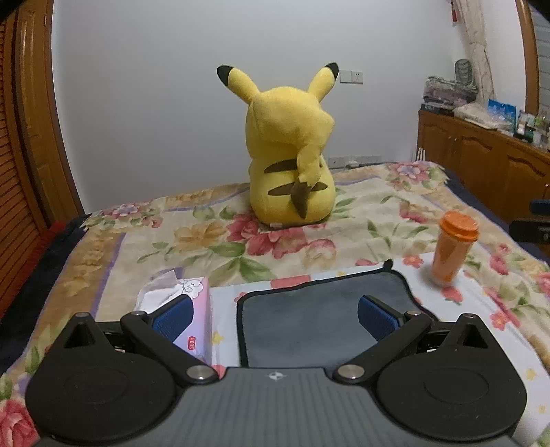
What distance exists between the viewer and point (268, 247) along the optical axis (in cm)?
60.2

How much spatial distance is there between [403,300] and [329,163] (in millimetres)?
1459

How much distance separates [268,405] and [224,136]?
1593mm

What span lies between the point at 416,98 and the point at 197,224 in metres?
1.794

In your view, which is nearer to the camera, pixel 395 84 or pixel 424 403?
pixel 424 403

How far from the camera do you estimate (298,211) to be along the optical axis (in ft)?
2.044

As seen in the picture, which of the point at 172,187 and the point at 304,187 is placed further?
the point at 172,187

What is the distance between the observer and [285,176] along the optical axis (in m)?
0.610

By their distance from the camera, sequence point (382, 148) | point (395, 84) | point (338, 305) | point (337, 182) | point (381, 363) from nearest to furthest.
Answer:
point (381, 363)
point (338, 305)
point (337, 182)
point (395, 84)
point (382, 148)

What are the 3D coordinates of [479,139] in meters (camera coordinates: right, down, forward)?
(1.188, -0.580, 1.076)

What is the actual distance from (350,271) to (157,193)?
4.855 ft

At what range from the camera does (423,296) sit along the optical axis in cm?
40.9

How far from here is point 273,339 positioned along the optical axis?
347 mm

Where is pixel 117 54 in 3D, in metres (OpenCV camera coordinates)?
(-0.972, -1.109, 1.011)

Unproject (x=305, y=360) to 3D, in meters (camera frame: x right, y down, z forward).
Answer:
(0.036, 0.161, 0.307)

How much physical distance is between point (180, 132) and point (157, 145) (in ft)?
0.554

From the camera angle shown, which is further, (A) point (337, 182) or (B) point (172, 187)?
(B) point (172, 187)

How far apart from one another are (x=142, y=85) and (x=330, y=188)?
52.39 inches

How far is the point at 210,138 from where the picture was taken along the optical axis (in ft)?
4.763

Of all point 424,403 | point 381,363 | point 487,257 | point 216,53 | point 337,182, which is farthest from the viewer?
point 216,53

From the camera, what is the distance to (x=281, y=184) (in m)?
0.613

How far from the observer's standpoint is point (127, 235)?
2.124 feet

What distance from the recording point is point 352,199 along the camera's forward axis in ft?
2.582
